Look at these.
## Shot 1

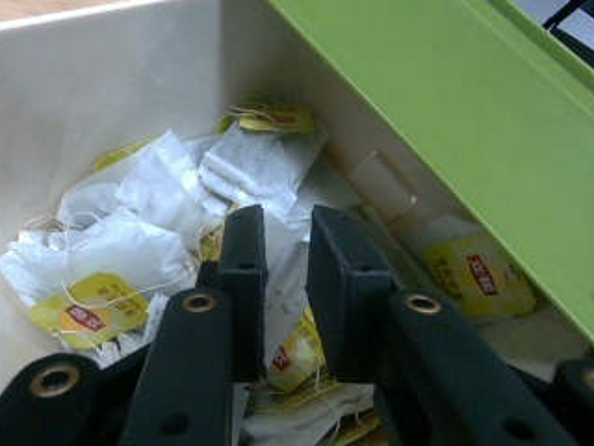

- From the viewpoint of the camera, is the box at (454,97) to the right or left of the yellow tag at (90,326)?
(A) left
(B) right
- B
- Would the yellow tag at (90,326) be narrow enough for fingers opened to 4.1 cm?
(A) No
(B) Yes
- B
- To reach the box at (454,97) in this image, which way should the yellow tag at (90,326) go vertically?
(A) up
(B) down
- A
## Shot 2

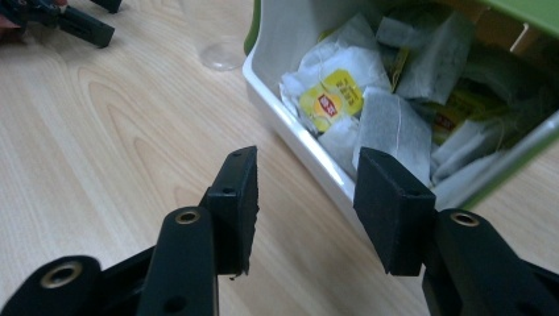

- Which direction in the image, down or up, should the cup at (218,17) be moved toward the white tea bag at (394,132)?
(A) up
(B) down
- B
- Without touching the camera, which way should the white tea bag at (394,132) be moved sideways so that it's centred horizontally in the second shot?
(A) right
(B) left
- B
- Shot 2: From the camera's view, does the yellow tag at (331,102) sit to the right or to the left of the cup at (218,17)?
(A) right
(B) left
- A
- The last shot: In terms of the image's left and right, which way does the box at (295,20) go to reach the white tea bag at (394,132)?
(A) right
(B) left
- A
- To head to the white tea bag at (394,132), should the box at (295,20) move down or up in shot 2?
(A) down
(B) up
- A
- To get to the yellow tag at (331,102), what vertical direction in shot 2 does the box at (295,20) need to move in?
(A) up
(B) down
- B
